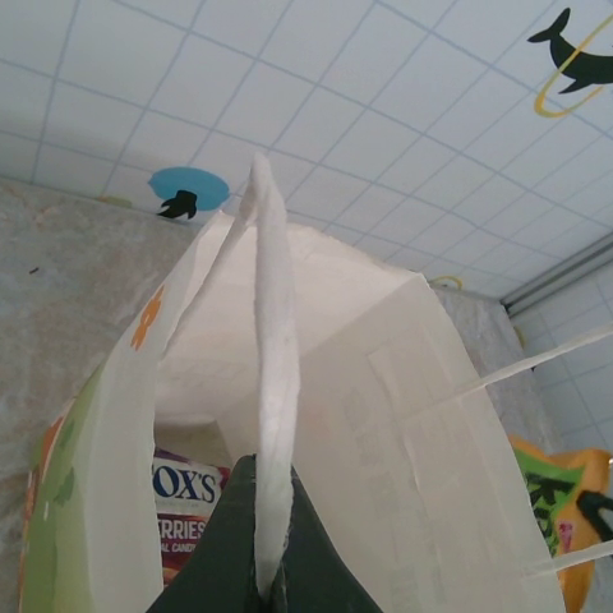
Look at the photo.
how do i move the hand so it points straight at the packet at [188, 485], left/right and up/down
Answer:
4.7 centimetres to the left / 18.2 centimetres down
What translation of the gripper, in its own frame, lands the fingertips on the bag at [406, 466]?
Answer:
7.3 centimetres to the right / 11.0 centimetres down / 11.4 centimetres forward
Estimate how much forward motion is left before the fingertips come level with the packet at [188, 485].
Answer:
Roughly 16.9 centimetres
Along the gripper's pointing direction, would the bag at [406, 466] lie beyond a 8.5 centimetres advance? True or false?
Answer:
True
